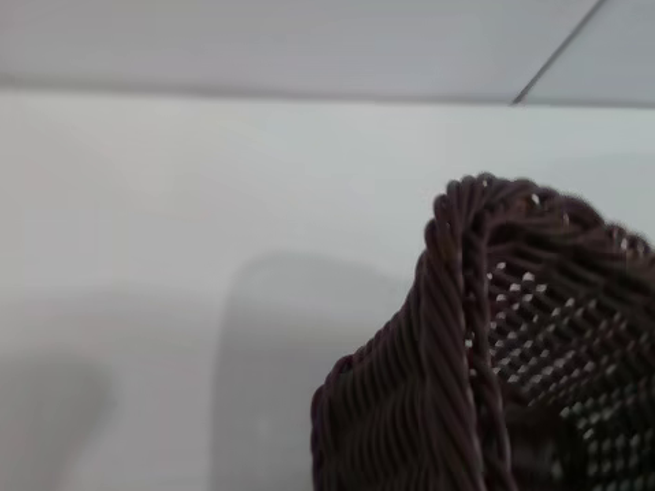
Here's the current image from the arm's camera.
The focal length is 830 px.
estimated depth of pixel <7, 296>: 32.9 cm
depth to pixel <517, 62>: 46.6 cm
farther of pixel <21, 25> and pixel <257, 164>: Pixel <257, 164>
